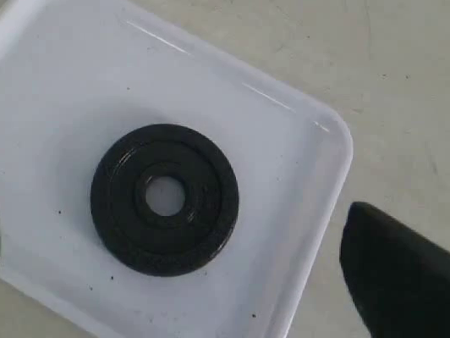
To pick up the round black metal plate, how wide is it across (m)? 0.092 metres.
Of the white tray and the round black metal plate, which one is farther from the camera? The white tray.
Distance from the round black metal plate at x=159, y=245 to the white tray at x=73, y=67 (m)? 0.138 metres.
